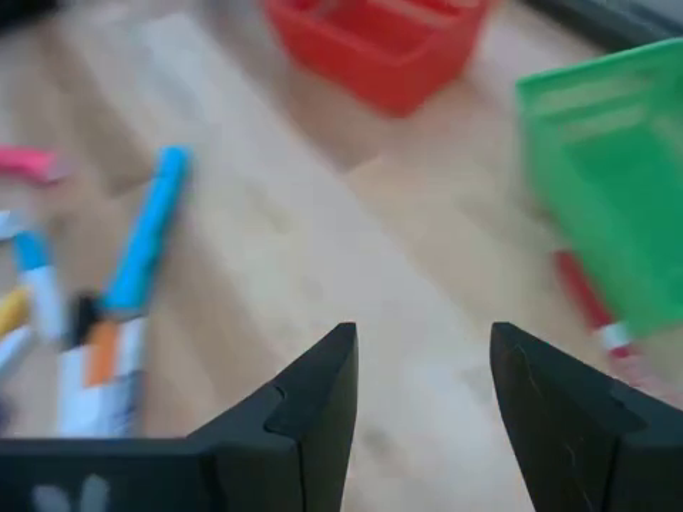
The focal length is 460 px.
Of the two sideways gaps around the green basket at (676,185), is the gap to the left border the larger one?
Yes
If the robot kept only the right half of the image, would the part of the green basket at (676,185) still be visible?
Yes
